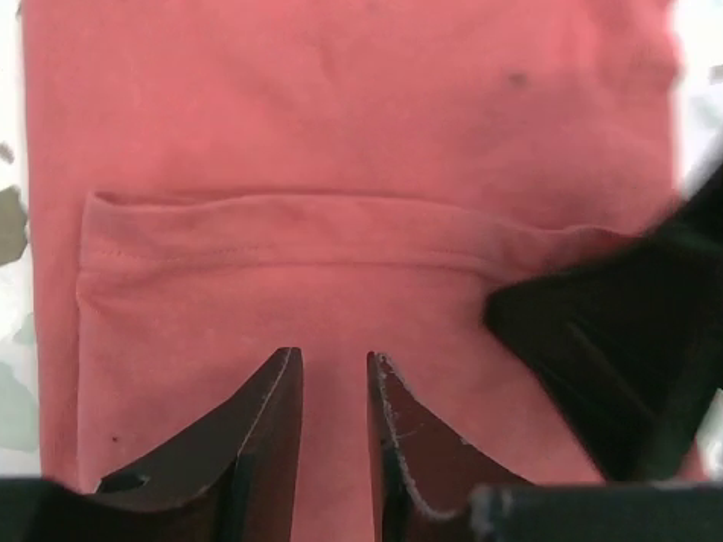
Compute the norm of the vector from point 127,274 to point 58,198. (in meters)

About 0.030 meters

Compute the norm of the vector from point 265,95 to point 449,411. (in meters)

About 0.121 meters

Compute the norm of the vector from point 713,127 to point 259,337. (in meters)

About 0.224 meters

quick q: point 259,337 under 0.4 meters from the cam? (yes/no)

Yes

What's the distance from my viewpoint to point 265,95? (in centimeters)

About 19.2 centimeters

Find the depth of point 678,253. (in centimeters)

About 12.7 centimeters

